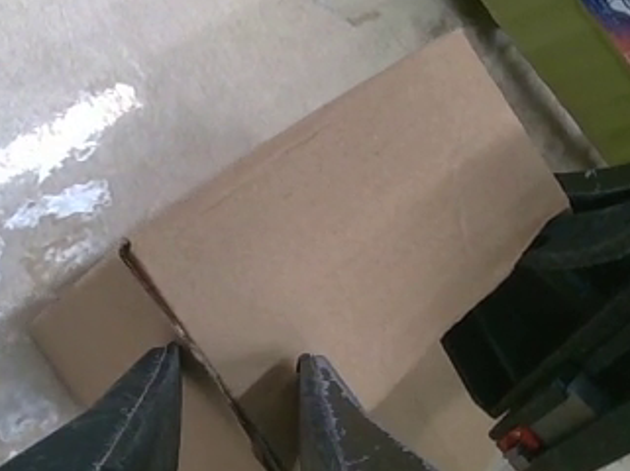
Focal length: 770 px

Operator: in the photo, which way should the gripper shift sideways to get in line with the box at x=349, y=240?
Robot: right
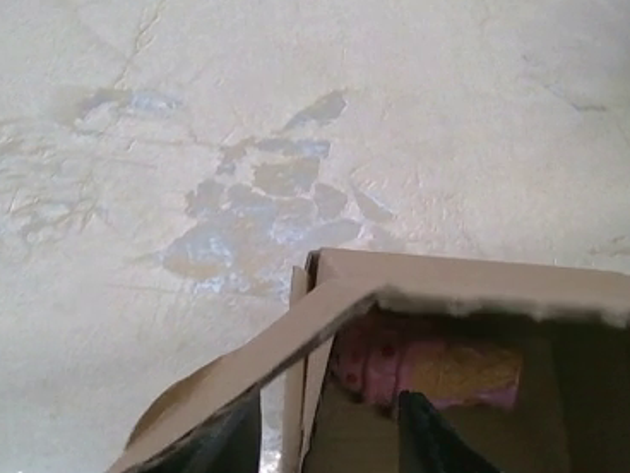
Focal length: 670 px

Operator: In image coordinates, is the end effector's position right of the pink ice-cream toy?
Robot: No.
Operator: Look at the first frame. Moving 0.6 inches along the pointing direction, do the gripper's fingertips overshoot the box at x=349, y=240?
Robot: No.
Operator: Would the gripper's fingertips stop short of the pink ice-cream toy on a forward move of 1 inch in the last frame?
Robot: Yes.
